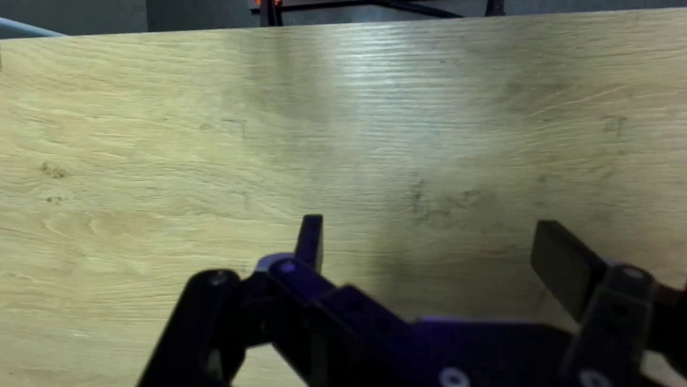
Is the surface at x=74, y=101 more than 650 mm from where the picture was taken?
no

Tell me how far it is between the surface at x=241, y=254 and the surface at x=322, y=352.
~252 mm

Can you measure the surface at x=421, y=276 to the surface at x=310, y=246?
~198 mm

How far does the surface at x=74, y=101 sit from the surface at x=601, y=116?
~419 mm

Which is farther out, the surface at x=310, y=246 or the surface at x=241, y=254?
the surface at x=241, y=254

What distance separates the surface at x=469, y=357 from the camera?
~78 mm

